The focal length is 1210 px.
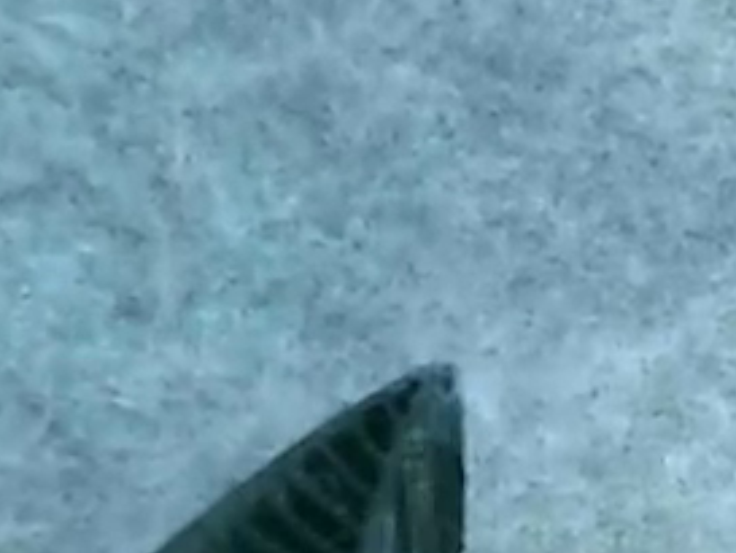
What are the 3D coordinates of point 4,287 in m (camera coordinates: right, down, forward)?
(-0.040, 0.001, 0.147)

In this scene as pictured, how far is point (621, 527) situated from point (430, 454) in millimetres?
41

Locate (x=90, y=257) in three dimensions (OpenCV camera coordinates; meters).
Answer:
(-0.031, -0.002, 0.146)

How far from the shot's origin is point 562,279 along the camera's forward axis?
0.142 metres

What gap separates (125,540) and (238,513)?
0.050 metres

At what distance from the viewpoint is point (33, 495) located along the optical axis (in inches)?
5.83

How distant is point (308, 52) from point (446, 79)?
0.016 m

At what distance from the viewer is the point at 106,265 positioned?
14.6cm

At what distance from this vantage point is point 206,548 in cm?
9.8

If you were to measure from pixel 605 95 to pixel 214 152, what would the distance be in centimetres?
4.6

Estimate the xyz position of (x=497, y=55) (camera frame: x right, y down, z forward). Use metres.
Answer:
(0.015, -0.026, 0.141)

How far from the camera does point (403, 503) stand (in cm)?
11.1

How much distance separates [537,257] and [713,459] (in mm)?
32

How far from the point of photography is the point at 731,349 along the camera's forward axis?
0.141m

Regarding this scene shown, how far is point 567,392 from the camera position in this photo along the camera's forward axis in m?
0.143

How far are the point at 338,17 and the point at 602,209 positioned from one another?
0.125ft

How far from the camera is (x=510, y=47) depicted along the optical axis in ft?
0.461

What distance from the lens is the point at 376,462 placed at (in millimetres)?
111
